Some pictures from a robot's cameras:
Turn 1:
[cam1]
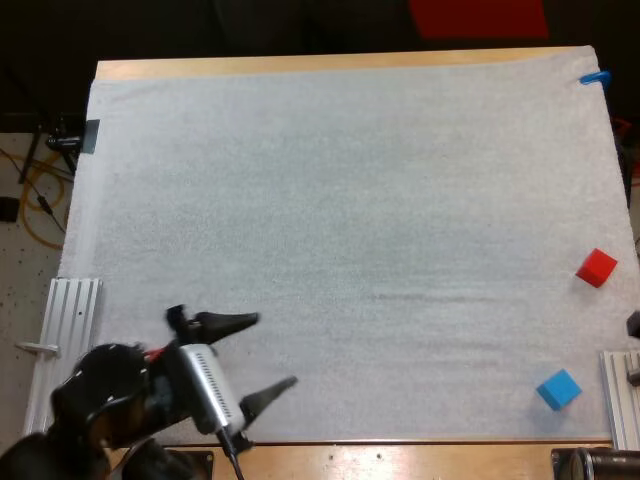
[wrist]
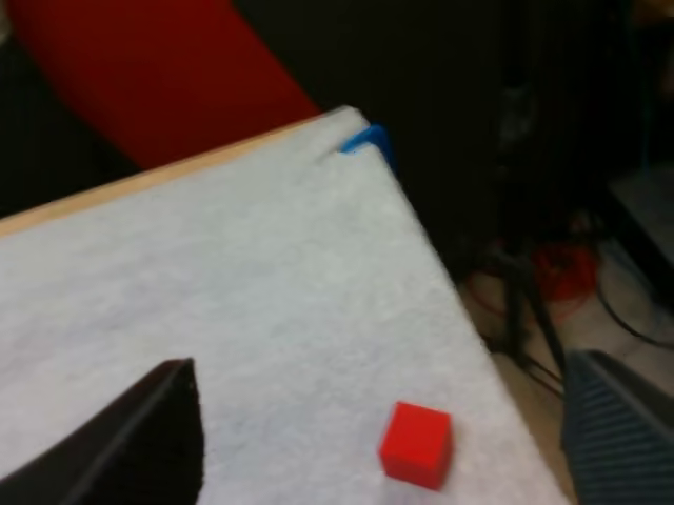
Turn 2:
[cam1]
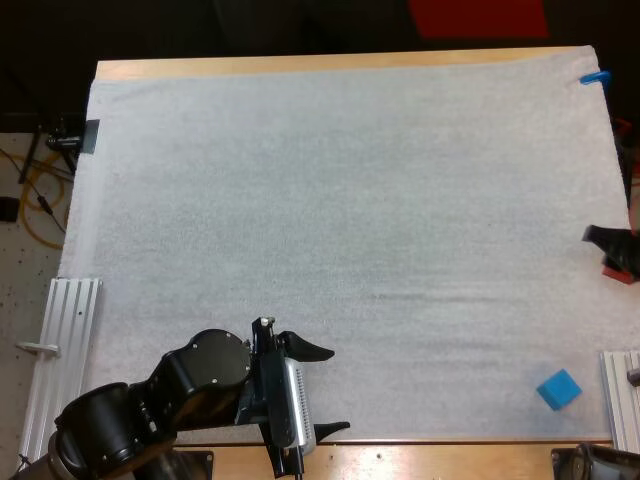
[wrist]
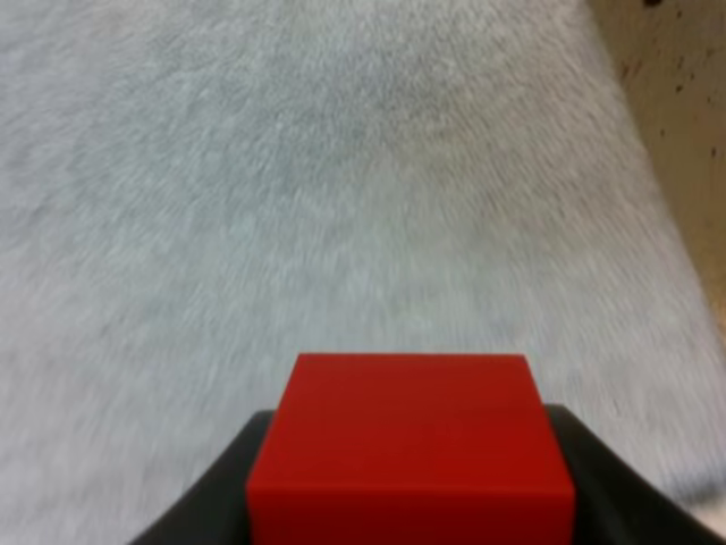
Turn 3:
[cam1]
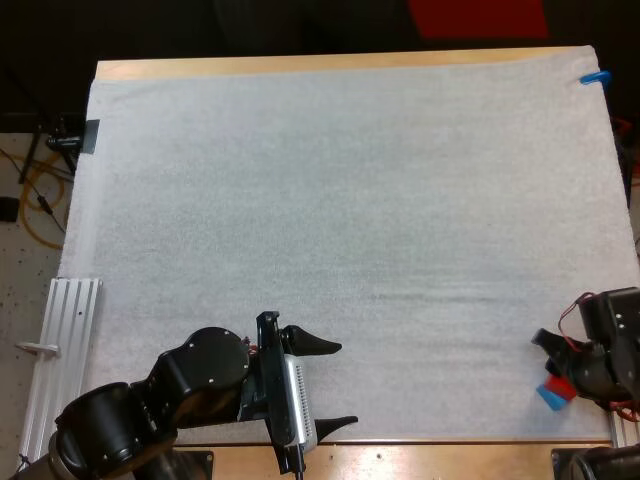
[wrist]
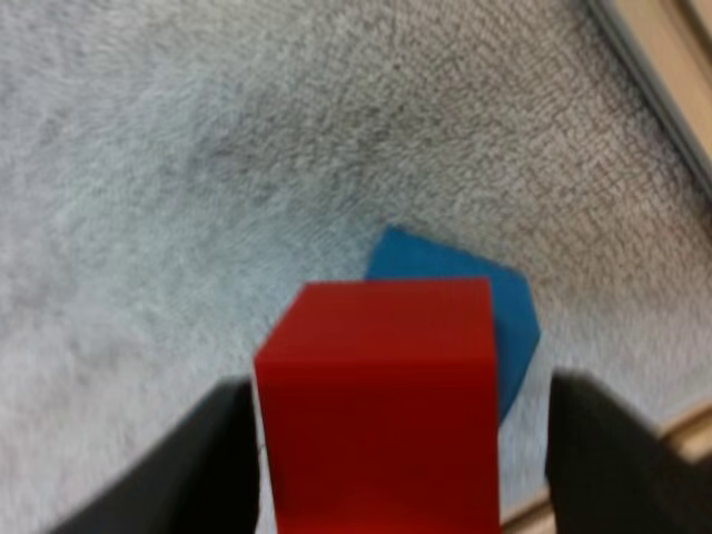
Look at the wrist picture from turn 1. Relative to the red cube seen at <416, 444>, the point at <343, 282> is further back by 16.2 centimeters.
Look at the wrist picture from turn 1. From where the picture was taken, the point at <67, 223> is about 70.7 centimeters away.
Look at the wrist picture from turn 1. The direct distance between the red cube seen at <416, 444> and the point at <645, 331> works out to 122.7 centimeters.
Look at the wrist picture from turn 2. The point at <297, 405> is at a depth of 10.5 centimeters.
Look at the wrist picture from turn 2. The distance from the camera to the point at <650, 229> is 22.6 centimeters.
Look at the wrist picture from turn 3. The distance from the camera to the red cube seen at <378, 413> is 10.4 centimeters.
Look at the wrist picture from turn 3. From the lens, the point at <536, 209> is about 17.8 centimeters away.
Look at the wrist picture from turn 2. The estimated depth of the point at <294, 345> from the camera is 24.5 centimeters.
